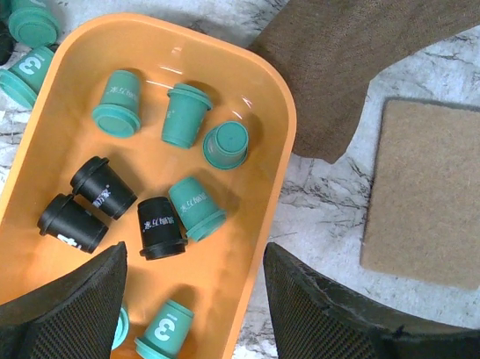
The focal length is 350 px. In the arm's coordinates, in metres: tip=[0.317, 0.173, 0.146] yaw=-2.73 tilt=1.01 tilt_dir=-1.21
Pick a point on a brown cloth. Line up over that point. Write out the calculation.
Brown cloth: at (326, 46)
Spot straight below the gripper: (182, 256)
Gap right in the image: about 0.089 m
Gap up in the image: about 0.131 m
Image right, in the arm's axes = (cos(yaw), sin(yaw)) = (cos(-2.73), sin(-2.73)) = (-0.916, -0.400)
Image up, in the arm's axes = (-sin(yaw), cos(yaw)) = (0.400, -0.916)
Move = gap right * image right + gap up * image up = 0.089 * (-0.916, -0.400) + 0.131 * (0.400, -0.916) = (-0.029, -0.156) m
New position = tip + move = (0.317, 0.173) + (-0.029, -0.156) = (0.288, 0.017) m
Distance to move = sqrt((-0.029)^2 + (-0.156)^2) = 0.159 m
Lined up before the move (within 0.02 m)? 0.159 >= 0.02, so no
